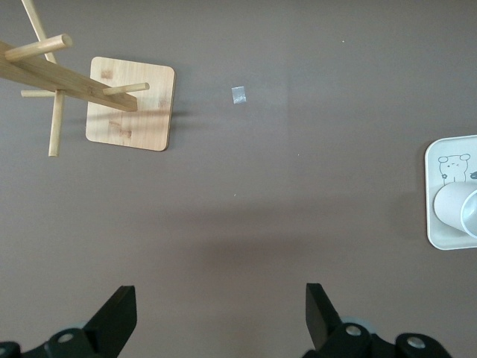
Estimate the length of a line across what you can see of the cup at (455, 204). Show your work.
Real span ≈ 8.5 cm
Edge pixels: (455, 183), (455, 227)
Span in pixels = 227 - 183 = 44 px
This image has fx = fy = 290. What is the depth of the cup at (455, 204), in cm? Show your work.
Distance = focal length · real span / span in pixels = 290 · 8.5 / 44 = 56.0 cm
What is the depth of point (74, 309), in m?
0.613
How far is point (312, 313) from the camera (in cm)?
13.4
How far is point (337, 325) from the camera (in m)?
0.112
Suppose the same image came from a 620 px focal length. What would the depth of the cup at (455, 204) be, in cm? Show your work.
Distance = focal length · real span / span in pixels = 620 · 8.5 / 44 = 119.8 cm
